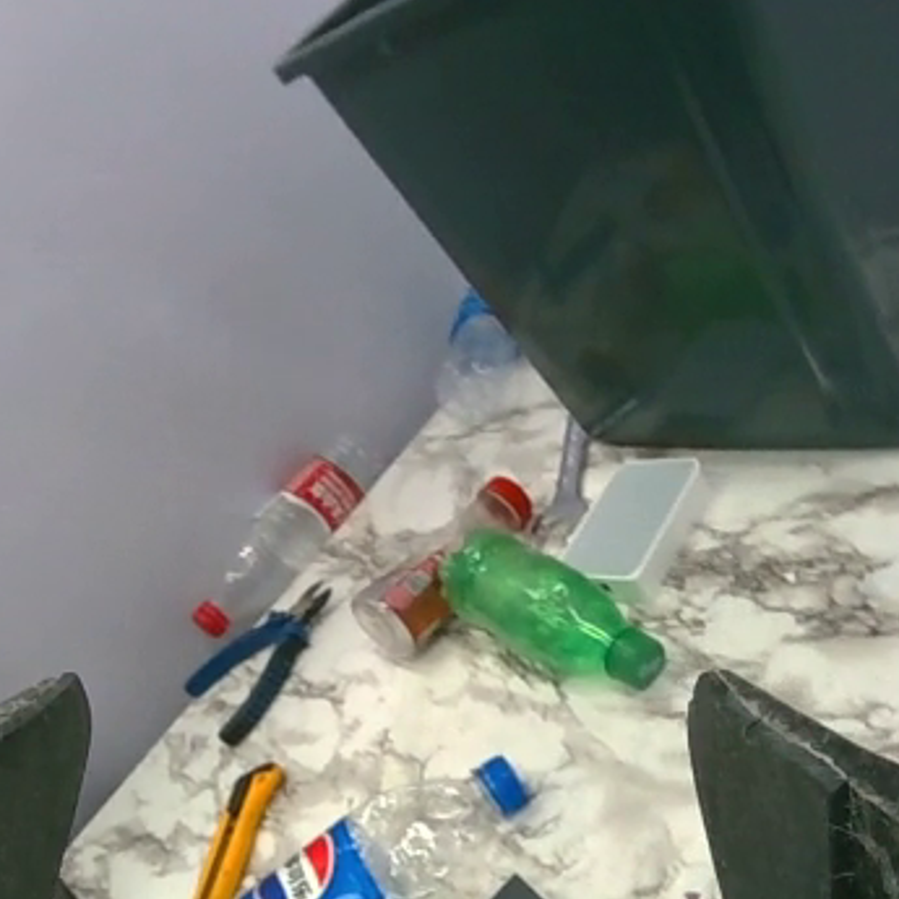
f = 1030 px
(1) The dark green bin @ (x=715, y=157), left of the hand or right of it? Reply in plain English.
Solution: Horizontally, the dark green bin @ (x=715, y=157) is offset from the gripper to the right.
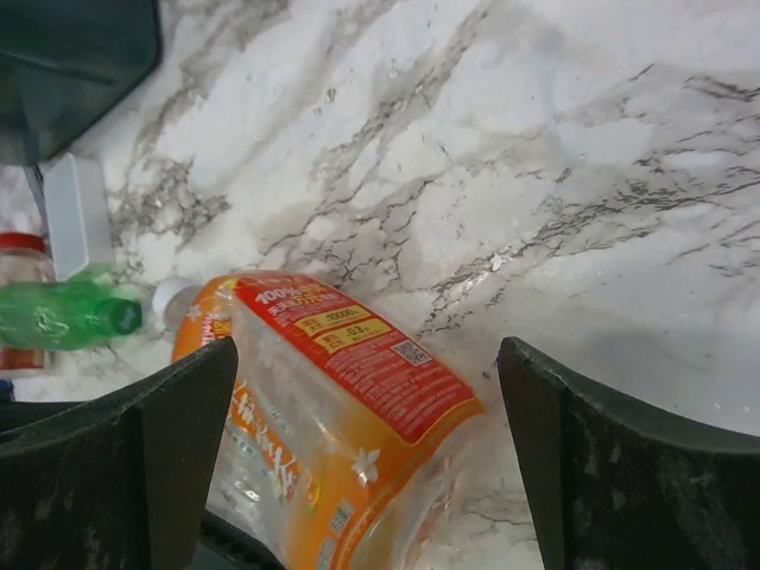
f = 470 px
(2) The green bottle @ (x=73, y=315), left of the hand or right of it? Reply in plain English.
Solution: Horizontally, the green bottle @ (x=73, y=315) is offset from the gripper to the left.
